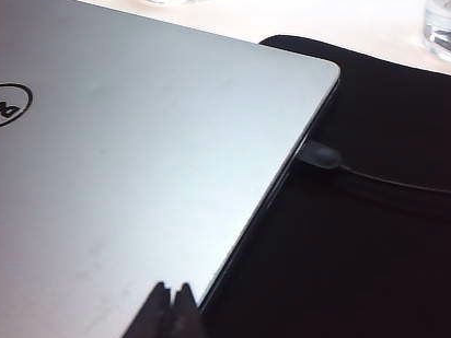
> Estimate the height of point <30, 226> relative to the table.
0.024 m
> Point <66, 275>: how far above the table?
0.023 m
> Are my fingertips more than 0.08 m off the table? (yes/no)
yes
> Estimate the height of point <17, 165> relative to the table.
0.024 m
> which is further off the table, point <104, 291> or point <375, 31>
point <104, 291>
